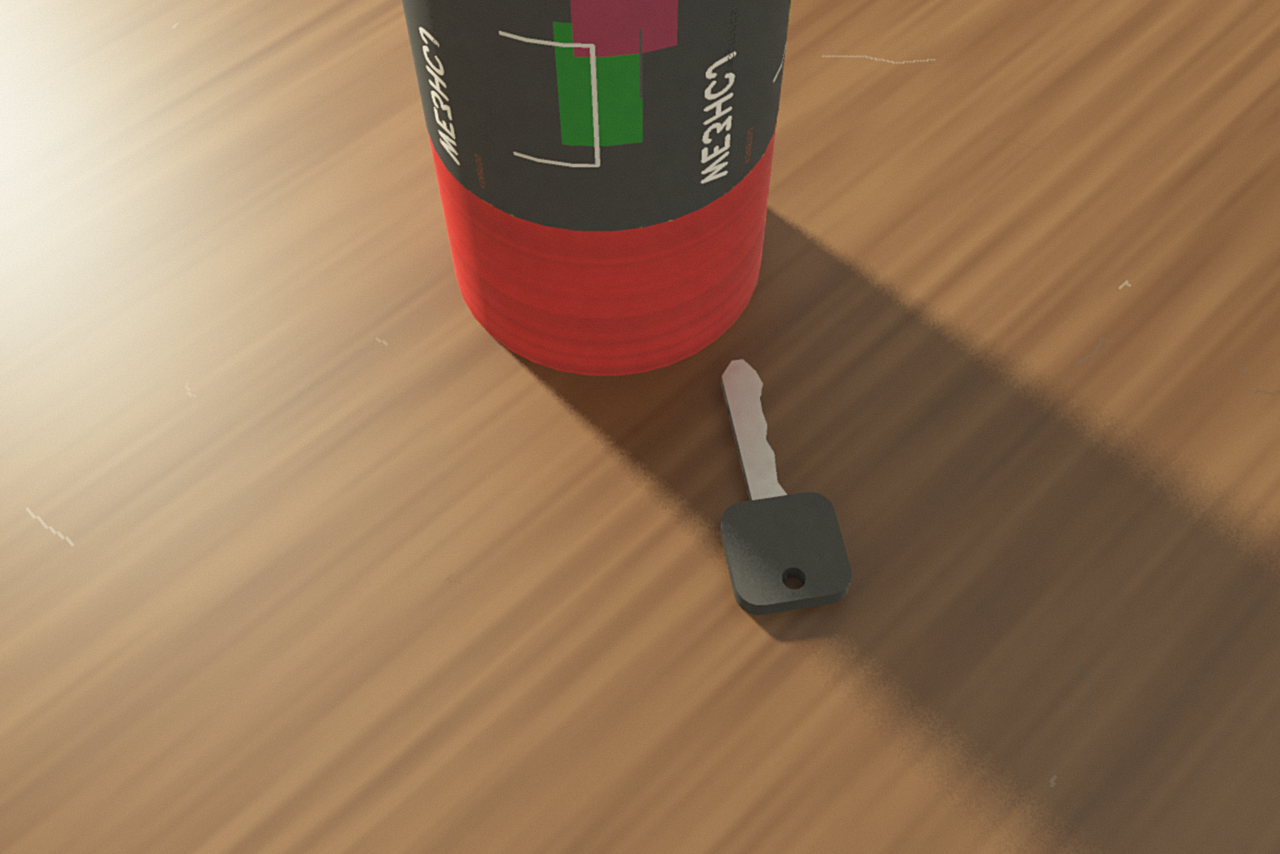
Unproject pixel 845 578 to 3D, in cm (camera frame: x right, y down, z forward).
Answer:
(3.4, 2.5, 21.5)

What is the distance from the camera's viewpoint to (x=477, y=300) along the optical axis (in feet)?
0.79

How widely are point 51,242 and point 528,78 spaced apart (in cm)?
12.7

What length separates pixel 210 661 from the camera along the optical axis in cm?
21.1

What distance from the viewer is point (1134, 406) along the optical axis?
0.778ft

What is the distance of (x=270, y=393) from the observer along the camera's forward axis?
0.24 metres

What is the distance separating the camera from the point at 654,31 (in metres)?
0.17

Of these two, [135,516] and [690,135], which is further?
[135,516]

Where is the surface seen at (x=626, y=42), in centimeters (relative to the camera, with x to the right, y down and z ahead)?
(-0.2, -5.2, 17.6)

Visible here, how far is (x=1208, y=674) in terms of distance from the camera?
0.687 feet

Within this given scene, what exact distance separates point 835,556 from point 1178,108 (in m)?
0.14

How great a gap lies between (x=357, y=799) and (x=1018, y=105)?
19.2 cm

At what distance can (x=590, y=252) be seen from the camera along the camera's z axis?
212mm

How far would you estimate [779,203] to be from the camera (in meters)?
0.26

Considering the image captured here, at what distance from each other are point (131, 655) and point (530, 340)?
0.09m

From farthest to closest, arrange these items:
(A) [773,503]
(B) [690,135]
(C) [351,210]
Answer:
(C) [351,210] → (A) [773,503] → (B) [690,135]

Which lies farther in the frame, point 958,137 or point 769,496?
point 958,137
